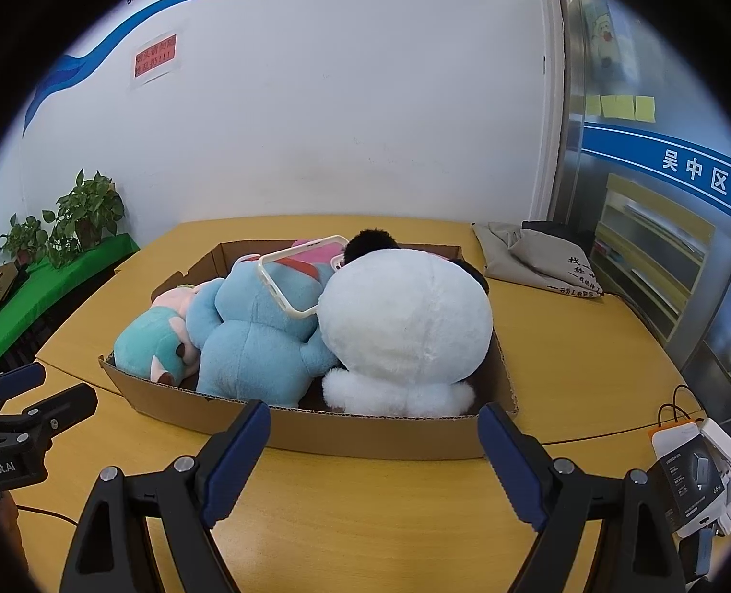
| camera range to the spot at 276,319 (cm) | 28 |
| camera range to the spot at 617,270 (cm) | 58 |
| camera range to the spot at 464,298 (cm) | 23 |
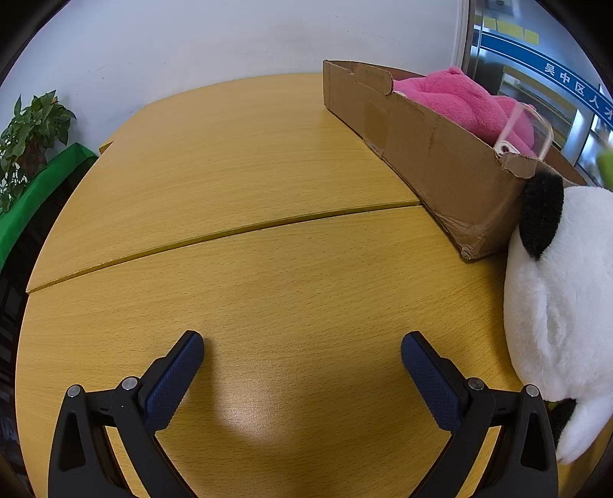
| camera range to the spot at 398,158 (cm) | 19 |
| camera range to the spot at 489,356 (cm) | 10 |
| camera range to the spot at 266,426 (cm) | 9 |
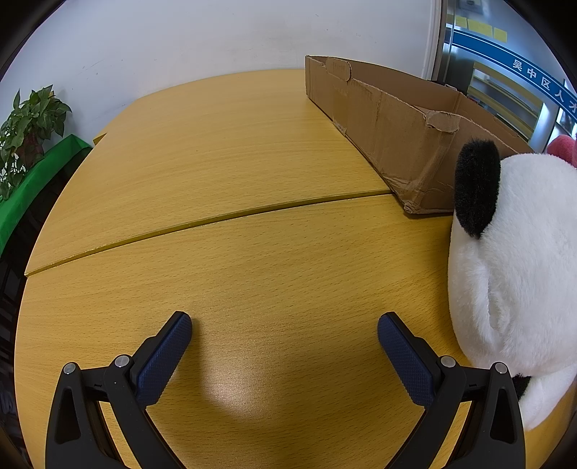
| camera range to the spot at 409,167 (cm) | 14 |
| camera range to the spot at 240,391 (cm) | 9 |
| camera range to the spot at 211,293 (cm) | 12 |
